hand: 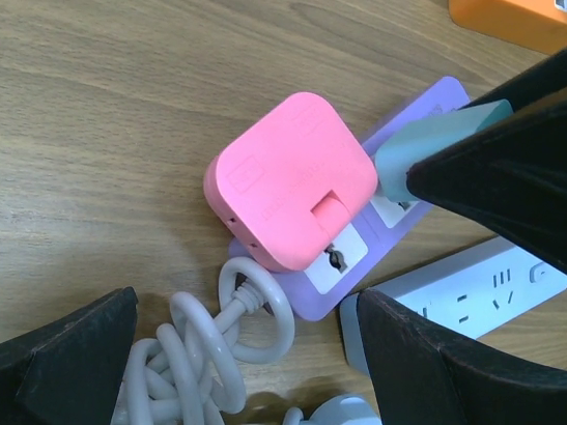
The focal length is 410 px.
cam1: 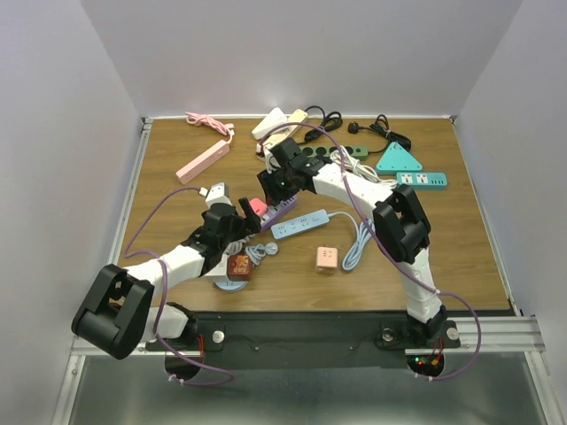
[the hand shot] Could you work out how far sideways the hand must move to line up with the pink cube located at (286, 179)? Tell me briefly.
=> Should be 1.5 centimeters right.
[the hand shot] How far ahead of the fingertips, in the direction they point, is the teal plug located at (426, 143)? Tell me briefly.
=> Roughly 5.0 centimeters ahead of the tips.
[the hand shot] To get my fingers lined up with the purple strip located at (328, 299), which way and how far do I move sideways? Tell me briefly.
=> 3.4 centimeters right, roughly.
